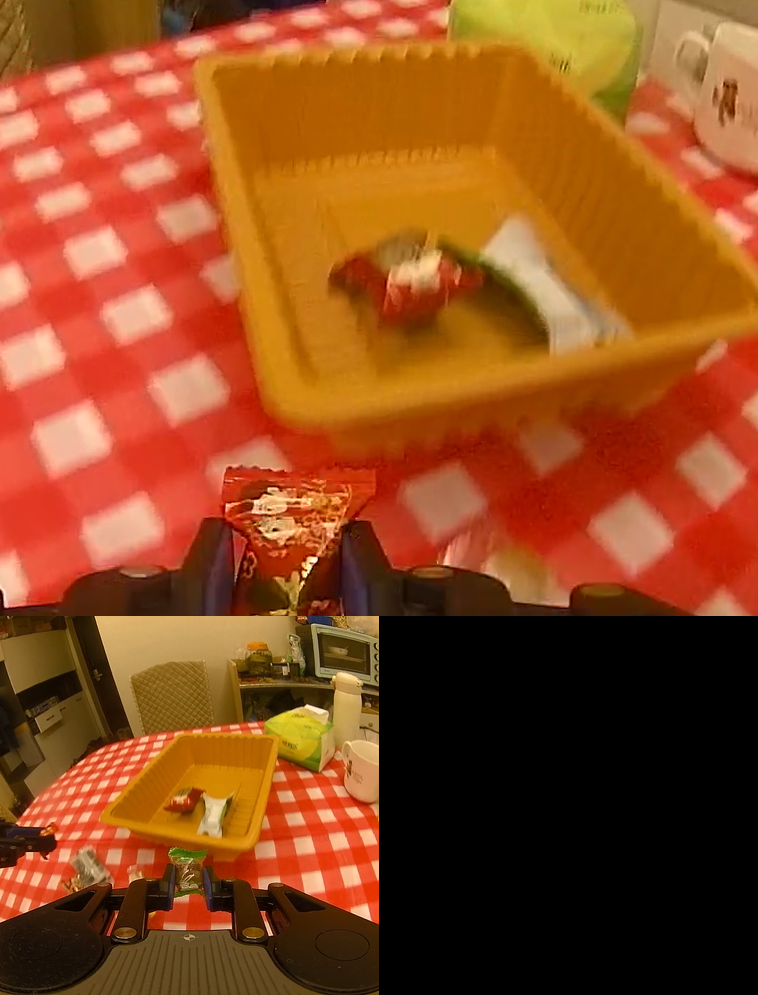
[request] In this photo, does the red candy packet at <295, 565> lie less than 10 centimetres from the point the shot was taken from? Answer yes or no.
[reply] No.
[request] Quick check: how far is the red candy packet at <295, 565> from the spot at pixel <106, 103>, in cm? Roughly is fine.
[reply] 46
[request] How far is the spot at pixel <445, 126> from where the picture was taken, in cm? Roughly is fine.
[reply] 48
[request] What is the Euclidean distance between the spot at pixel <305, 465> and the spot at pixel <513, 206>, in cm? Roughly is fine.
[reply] 22
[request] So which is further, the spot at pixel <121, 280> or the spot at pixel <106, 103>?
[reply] spot at pixel <106, 103>
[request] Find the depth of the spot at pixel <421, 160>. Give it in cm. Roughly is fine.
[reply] 48
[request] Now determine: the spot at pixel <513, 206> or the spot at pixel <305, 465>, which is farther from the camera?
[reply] spot at pixel <513, 206>
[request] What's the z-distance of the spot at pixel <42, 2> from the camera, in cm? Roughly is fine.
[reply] 122
